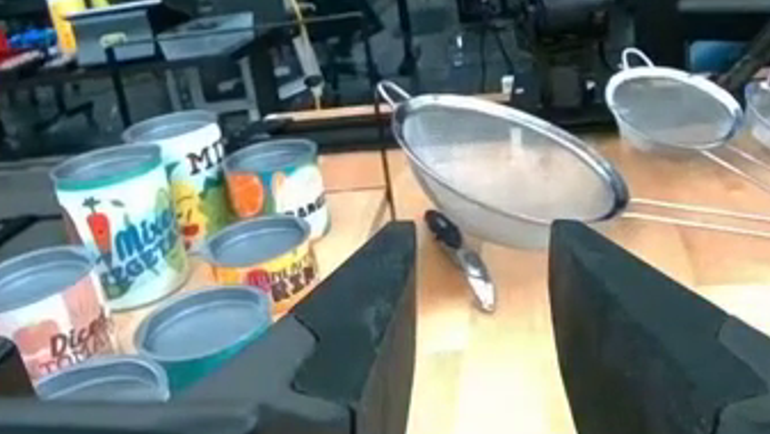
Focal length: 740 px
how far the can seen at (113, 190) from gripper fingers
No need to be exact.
36 cm.
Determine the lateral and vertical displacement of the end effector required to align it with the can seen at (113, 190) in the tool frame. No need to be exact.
Left by 18 cm and down by 13 cm.
